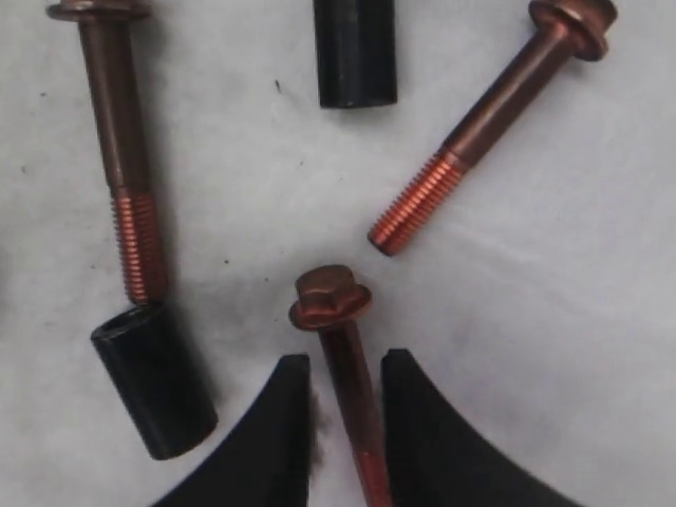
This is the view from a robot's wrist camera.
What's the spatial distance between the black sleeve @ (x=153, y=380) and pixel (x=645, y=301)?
I get 13.6 centimeters.
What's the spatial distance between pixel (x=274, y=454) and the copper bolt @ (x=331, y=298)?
I get 5.5 centimeters.
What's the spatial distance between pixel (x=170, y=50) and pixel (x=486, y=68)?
I get 7.8 centimeters.
